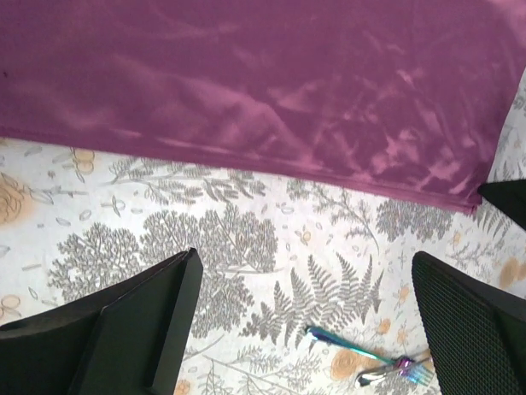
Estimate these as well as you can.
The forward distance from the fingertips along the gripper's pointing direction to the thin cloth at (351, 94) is 186 mm.
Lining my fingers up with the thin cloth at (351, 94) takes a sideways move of 37 mm right.
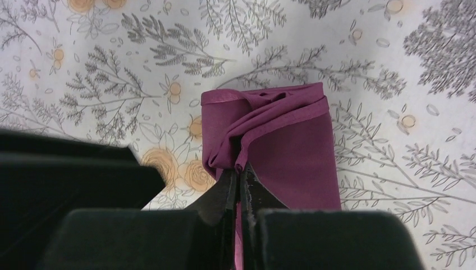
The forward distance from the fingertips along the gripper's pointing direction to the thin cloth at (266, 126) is 13 mm.
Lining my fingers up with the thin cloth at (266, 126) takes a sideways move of 16 mm right.
